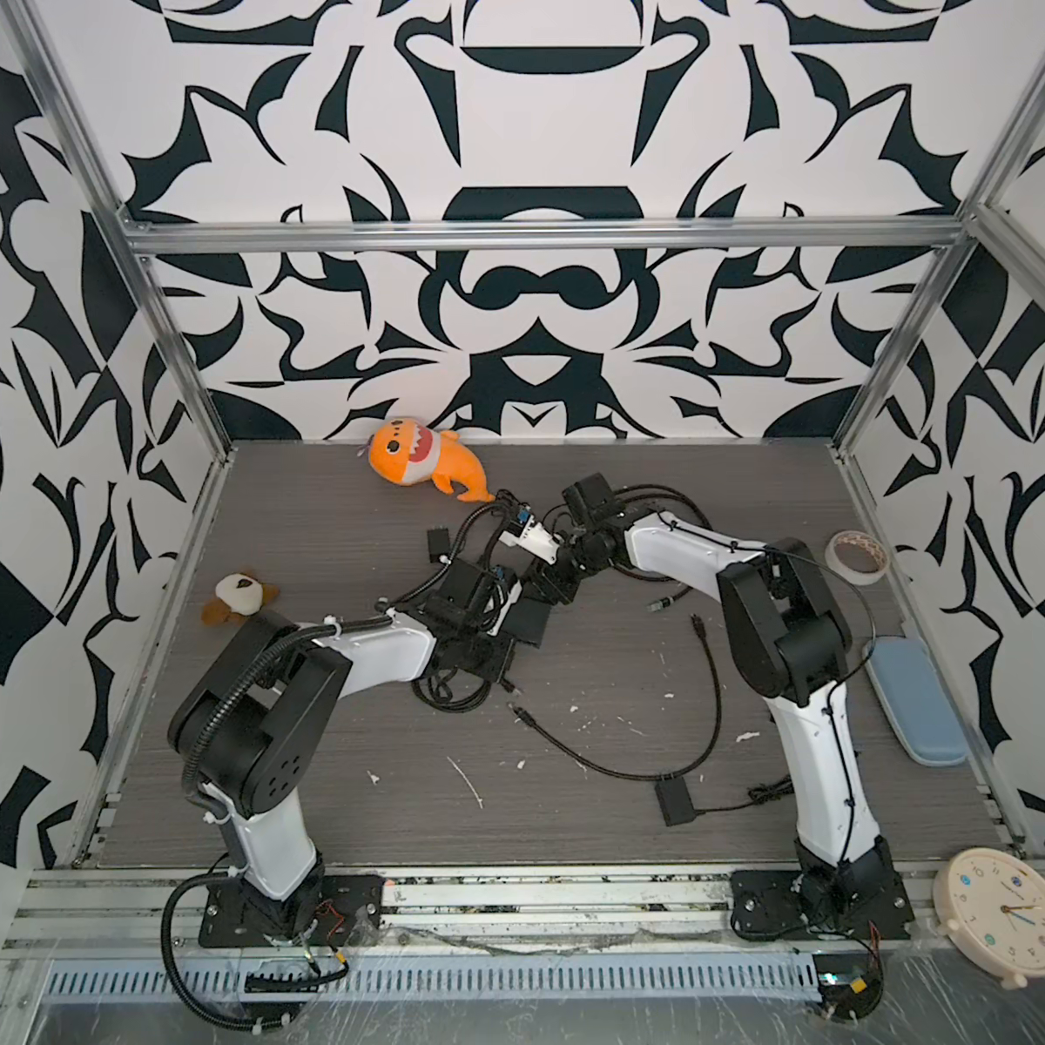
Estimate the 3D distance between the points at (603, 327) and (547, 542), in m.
0.404
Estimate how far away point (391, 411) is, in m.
1.240
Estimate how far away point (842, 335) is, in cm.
113.2
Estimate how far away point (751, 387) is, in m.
1.206
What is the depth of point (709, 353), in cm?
115.1
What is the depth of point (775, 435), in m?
1.295
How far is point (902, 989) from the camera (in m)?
0.709
